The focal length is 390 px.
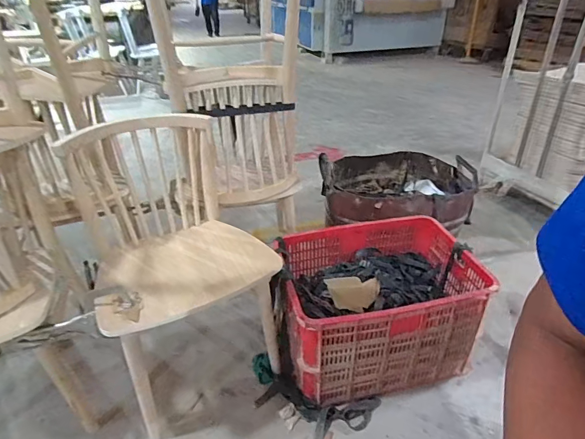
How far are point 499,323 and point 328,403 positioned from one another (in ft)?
2.413

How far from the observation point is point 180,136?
1.196 m

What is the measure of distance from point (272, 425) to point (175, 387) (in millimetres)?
333

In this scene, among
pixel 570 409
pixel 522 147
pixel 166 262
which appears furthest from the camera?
pixel 522 147

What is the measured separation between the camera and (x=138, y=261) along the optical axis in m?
1.114

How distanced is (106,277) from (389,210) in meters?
1.026

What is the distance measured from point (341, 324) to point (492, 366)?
0.645m

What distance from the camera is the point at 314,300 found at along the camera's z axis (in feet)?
4.051

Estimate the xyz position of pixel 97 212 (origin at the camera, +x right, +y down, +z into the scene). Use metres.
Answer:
(-0.610, -0.021, 1.210)

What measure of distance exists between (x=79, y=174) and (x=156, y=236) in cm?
30.6

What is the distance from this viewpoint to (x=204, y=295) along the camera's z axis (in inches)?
37.10

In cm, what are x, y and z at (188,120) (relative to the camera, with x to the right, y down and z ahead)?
(-30.9, -29.6, 114.7)

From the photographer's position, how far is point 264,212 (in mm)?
2123

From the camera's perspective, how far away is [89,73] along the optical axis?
4.335 ft

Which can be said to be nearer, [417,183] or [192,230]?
[192,230]

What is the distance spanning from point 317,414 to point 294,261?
0.503 m

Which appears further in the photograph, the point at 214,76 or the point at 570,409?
the point at 214,76

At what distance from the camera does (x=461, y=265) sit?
1274 millimetres

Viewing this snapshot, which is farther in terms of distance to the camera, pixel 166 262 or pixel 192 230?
pixel 192 230

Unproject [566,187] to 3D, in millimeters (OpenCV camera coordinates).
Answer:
(1276, -148, 1796)

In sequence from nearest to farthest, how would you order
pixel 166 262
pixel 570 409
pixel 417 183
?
pixel 570 409
pixel 166 262
pixel 417 183

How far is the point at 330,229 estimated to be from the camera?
1.379 m

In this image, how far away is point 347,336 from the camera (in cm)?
105.5
